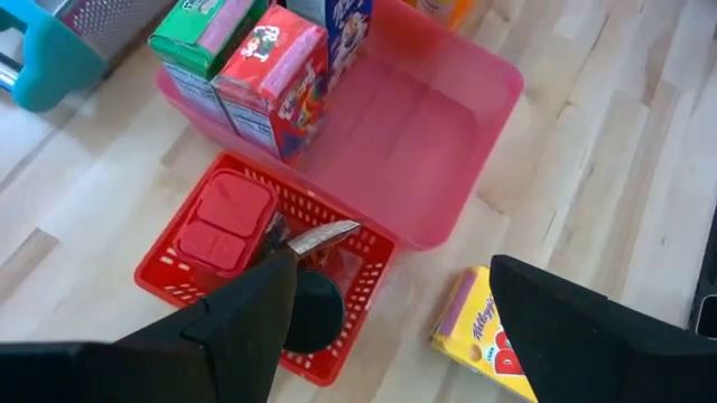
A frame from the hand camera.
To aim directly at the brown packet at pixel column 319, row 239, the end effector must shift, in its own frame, down.
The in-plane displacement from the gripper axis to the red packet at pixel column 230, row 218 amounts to 3.7 inches to the left and 1.2 inches down.
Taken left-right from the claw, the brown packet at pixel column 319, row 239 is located 1.4 inches to the left.
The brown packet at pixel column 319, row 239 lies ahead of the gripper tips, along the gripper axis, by 4.0 inches.
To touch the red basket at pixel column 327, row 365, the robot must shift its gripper 1.3 inches to the left, 5.1 inches down and 3.7 inches forward.
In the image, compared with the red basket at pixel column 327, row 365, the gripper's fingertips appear higher.
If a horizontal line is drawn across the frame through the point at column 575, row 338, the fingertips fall above it.
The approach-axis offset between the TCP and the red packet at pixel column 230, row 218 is 4.6 inches.
